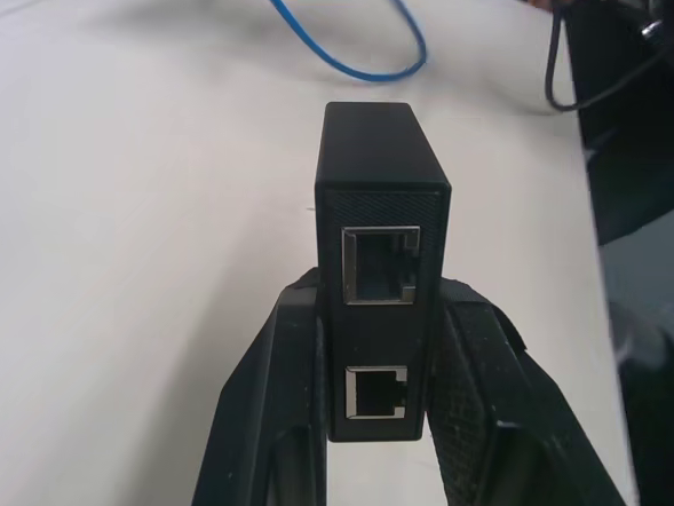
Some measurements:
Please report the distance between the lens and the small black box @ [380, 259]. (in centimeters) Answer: The small black box @ [380, 259] sits 7.1 cm from the camera.
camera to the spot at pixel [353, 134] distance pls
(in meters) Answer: From the viewpoint of this photo, the spot at pixel [353, 134] is 0.087 m away.
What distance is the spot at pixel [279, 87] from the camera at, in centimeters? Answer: The z-distance from the camera to the spot at pixel [279, 87] is 28.6 cm.
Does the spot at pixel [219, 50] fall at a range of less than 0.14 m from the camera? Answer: no
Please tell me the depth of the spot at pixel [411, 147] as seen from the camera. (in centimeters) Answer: The spot at pixel [411, 147] sits 8.1 cm from the camera.
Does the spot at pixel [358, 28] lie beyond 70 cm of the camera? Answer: no
